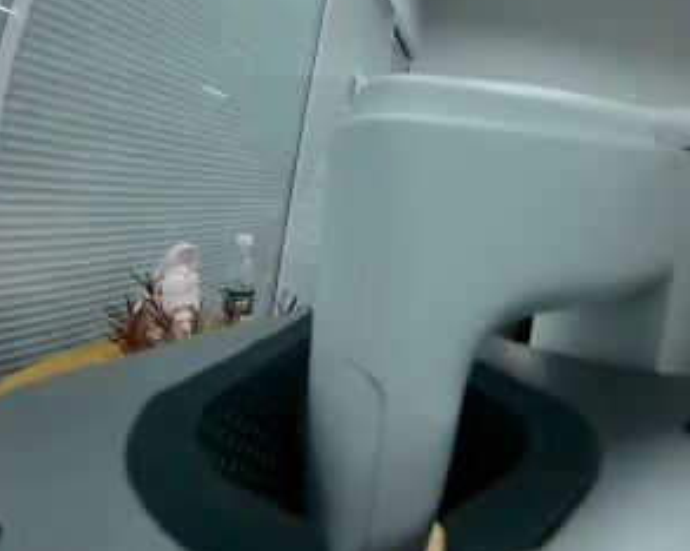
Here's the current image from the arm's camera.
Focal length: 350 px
Which is farther away in this picture, pixel (514, 187) or pixel (281, 213)?

pixel (281, 213)

What distance is pixel (130, 20) from the camera at?

roughly 525 millimeters

From where this photo was taken, how far away is pixel (512, 24)?

roughly 2453 millimeters

Find the distance between pixel (78, 243) and the camera.

roughly 637 millimeters

